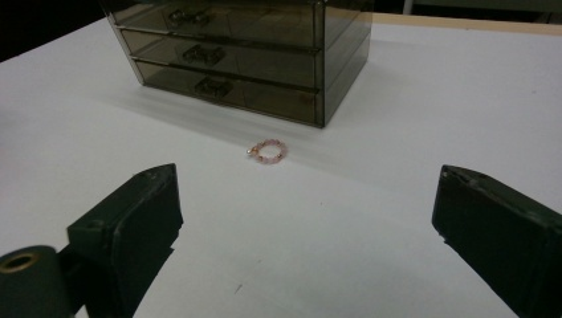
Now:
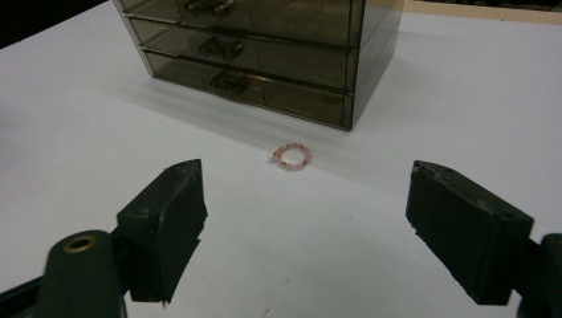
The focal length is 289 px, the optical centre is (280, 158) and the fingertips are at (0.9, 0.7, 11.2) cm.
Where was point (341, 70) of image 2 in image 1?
[311, 71]
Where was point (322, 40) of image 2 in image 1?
[292, 43]
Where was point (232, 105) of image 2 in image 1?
[216, 108]
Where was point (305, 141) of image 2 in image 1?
[282, 138]
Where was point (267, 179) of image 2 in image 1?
[244, 172]
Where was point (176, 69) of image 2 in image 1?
[165, 76]
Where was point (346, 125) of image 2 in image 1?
[320, 122]
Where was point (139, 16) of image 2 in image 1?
[130, 28]
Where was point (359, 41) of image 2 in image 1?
[324, 43]
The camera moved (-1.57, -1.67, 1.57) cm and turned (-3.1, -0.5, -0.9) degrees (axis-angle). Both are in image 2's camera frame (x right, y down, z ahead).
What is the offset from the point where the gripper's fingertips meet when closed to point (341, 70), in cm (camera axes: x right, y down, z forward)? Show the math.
In image 1: (311, 71)
Lens distortion: small
With the camera's turn undone = (311, 71) rotated by (3.1, 0.5, 0.9) degrees = (316, 54)
Shift in x = 316 − 341 = -25 px
Pixels from centre = 316 − 280 = 36 px
Depth = (focal length × move right − pixels from centre × move ahead) / shift = (289 × (-1.57) − 36 × 1.57) / (-25) = (-453.73 − 56.52) / (-25) = -510.25 / (-25) = 20.4 cm
Right of the camera = (x − centre x) × depth / focal length = (341 − 280) × 20.4 / 289 = 4.3 cm
Down from the camera = (y − centre y) × depth / focal length = (70 − 158) × 20.4 / 289 = -6.2 cm
From the fingertips = (right, down, depth) − fingertips = (4.3, -6.2, 20.4) − (0.9, 0.7, 11.2) = (3.4, -6.9, 9.2) cm
Would the fingertips close on that exact spot? no
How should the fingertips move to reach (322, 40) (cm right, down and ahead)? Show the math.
In image 1: (292, 43)
Lens distortion: small
With the camera's turn undone = (292, 43) rotated by (3.1, 0.5, 0.9) degrees = (297, 25)
Shift in x = 297 − 322 = -25 px
Pixels from centre = 297 − 280 = 17 px
Depth = (focal length × move right − pixels from centre × move ahead) / shift = (289 × (-1.57) − 17 × 1.57) / (-25) = (-453.73 − 26.69) / (-25) = -480.42 / (-25) = 19.2 cm
Right of the camera = (x − centre x) × depth / focal length = (322 − 280) × 19.2 / 289 = 2.8 cm
Down from the camera = (y − centre y) × depth / focal length = (40 − 158) × 19.2 / 289 = -7.8 cm
From the fingertips = (right, down, depth) − fingertips = (2.8, -7.8, 19.2) − (0.9, 0.7, 11.2) = (1.9, -8.5, 8.0) cm
Would the fingertips close on that exact spot? no
